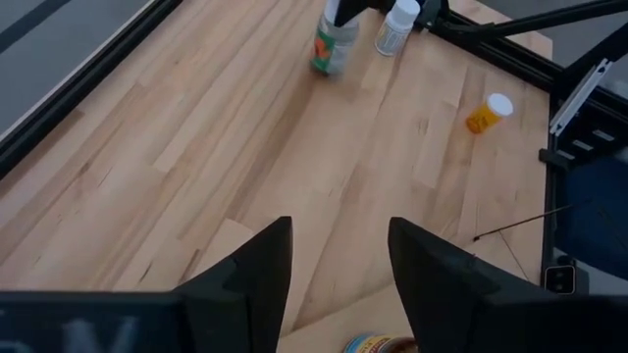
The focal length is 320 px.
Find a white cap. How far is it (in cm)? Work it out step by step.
Pixel: (497, 102)
Edges: (487, 98), (513, 111)
Span in the image = √((513 - 487)² + (111 - 98)²) = 29 px
Actual span ≈ 4.7 cm
Depth = focal length · actual span / span in the image = 320 · 4.7 / 29 = 51.9 cm
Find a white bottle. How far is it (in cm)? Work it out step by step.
Pixel: (397, 25)
Edges: (384, 20), (408, 31)
Span in the image = √((408 - 384)² + (31 - 20)²) = 26 px
Actual span ≈ 4.7 cm
Depth = focal length · actual span / span in the image = 320 · 4.7 / 26 = 57.8 cm
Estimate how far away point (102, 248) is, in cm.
36.8
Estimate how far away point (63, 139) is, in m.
0.407
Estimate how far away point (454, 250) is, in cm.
8.0
